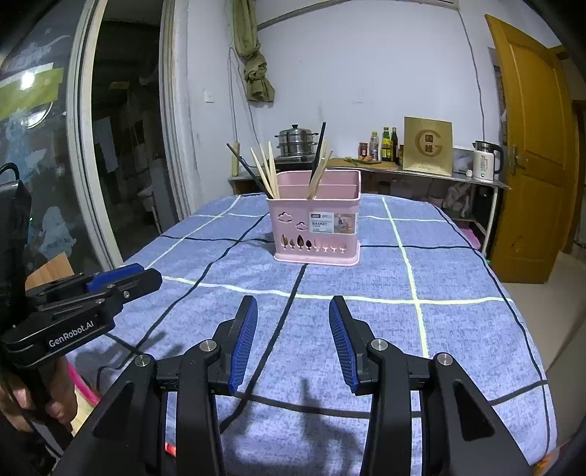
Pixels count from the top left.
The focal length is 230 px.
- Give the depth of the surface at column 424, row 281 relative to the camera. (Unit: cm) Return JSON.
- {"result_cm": 28.9}
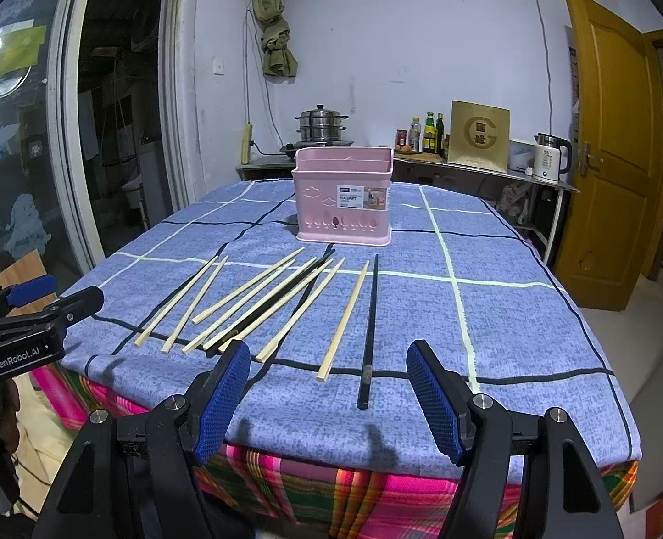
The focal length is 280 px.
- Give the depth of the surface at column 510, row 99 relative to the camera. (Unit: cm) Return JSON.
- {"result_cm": 123.1}
